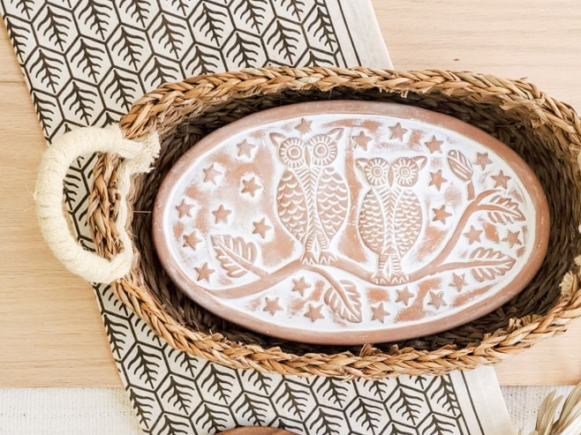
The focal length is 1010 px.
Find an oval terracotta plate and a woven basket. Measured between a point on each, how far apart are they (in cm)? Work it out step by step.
Oval terracotta plate: at (351, 222), depth ≈ 65.7 cm
Woven basket: at (421, 89), depth ≈ 61.8 cm
Offset in the image plane ≈ 8.8 cm
Depth offset = 65.7 - 61.8 = 3.9 cm
Total distance = √(offset in the image plane² + depth offset²) = √(8.8² + 3.9²) = 9.6 cm
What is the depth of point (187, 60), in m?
0.654
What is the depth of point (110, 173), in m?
0.603
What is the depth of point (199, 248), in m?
0.649
